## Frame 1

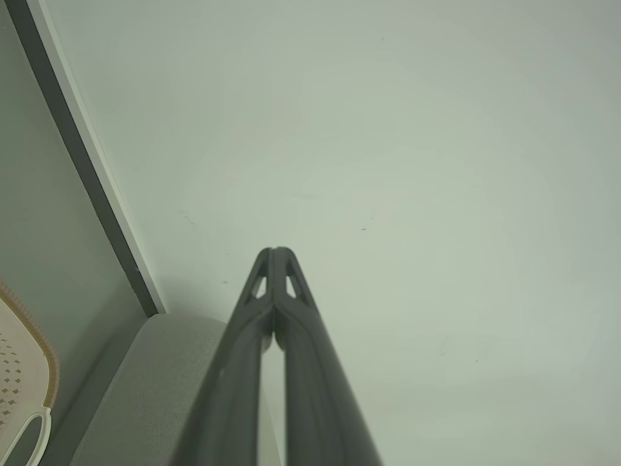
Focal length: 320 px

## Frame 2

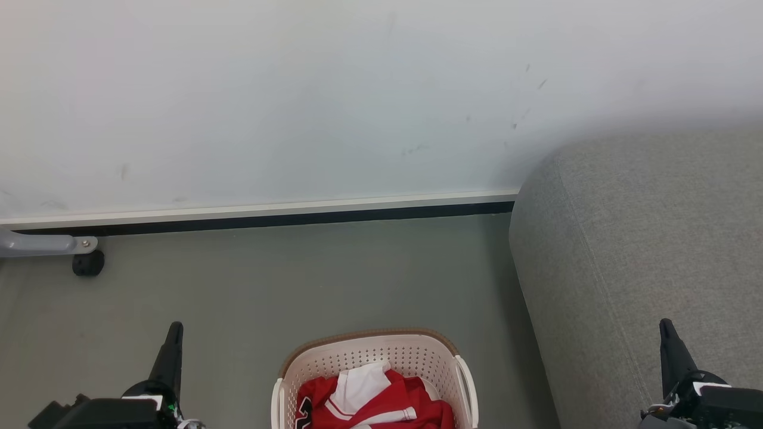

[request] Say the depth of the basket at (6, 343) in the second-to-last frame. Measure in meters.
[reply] 0.315
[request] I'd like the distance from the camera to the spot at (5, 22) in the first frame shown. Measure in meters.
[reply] 0.462
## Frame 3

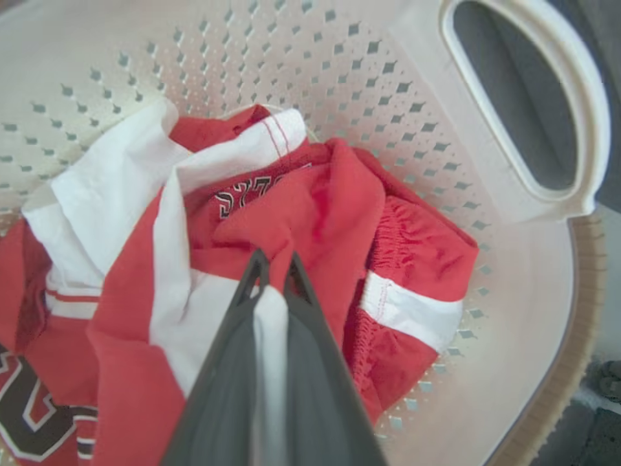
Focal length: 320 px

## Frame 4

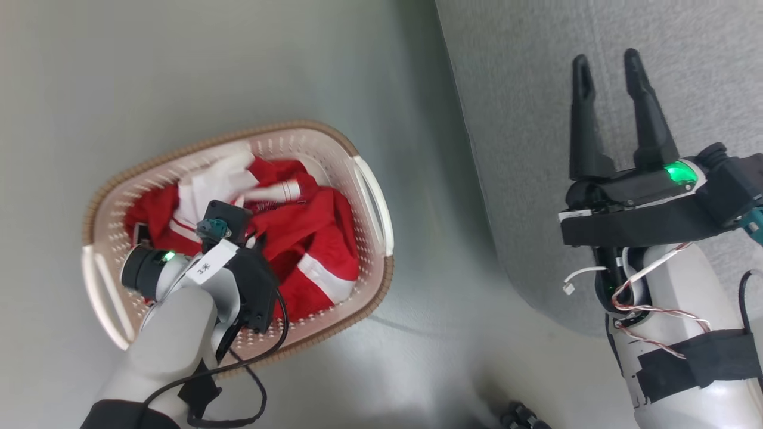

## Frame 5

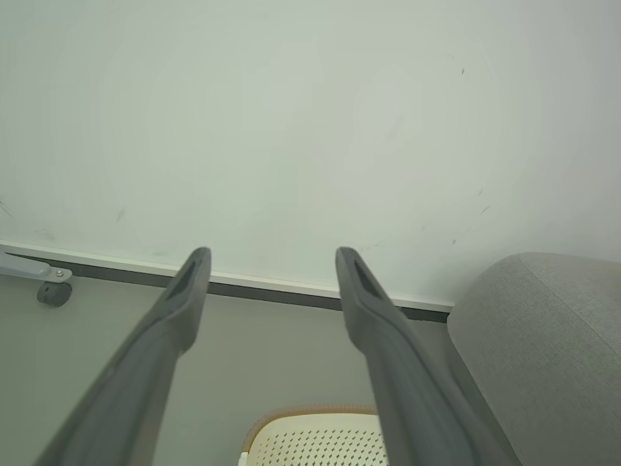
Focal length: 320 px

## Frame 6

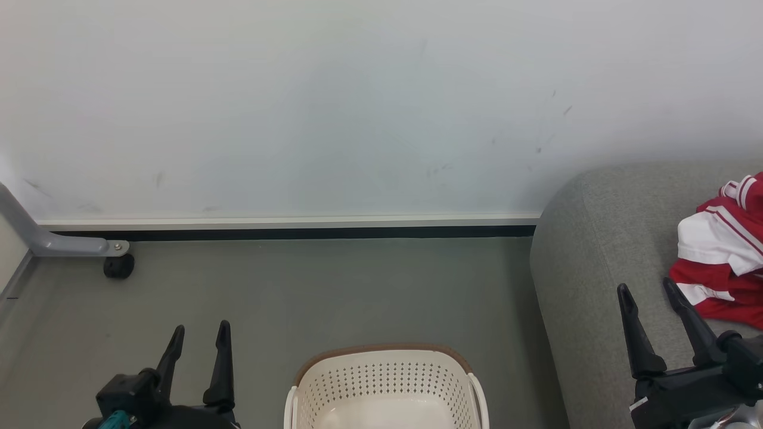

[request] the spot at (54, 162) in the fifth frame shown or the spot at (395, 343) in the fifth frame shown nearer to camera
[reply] spot at (395, 343) in the fifth frame shown
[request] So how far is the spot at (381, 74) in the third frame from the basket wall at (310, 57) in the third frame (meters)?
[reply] 0.043
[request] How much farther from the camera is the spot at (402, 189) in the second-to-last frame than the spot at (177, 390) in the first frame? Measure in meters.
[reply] 0.135
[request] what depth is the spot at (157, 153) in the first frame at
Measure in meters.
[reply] 0.572
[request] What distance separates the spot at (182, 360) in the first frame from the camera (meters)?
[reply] 0.611
